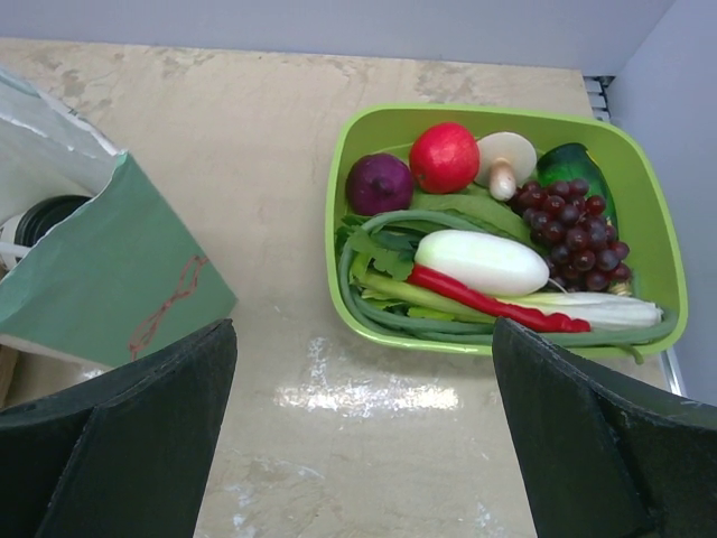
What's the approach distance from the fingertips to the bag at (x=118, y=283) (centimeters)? Approx. 8.4 centimetres.
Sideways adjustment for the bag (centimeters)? 15.0 centimetres left.
